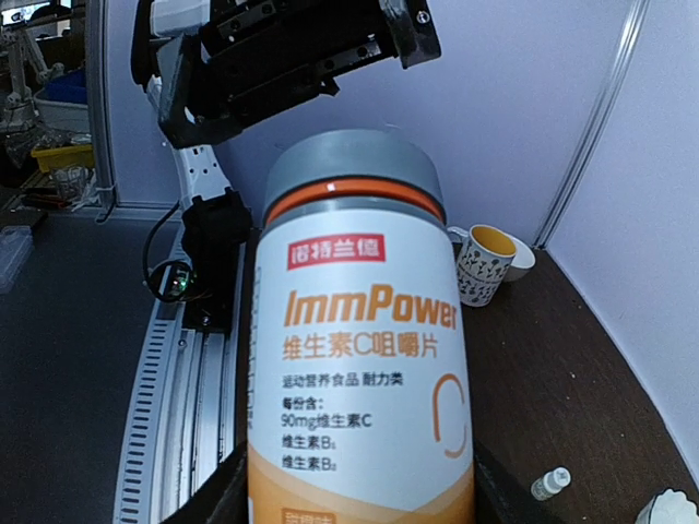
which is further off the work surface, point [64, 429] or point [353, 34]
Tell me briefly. Of point [64, 429] and point [353, 34], point [353, 34] is higher.
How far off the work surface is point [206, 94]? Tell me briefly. Point [206, 94] is 0.347 m above the work surface.
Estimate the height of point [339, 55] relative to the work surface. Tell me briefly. Measured up from the work surface, point [339, 55] is at 0.372 m.
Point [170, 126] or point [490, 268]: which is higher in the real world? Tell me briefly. The one that's higher is point [170, 126].
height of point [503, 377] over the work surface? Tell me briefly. Point [503, 377] is 0.000 m above the work surface.
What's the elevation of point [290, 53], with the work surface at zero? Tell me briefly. Measured up from the work surface, point [290, 53] is at 0.370 m.
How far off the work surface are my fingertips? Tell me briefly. The fingertips are 0.301 m off the work surface.
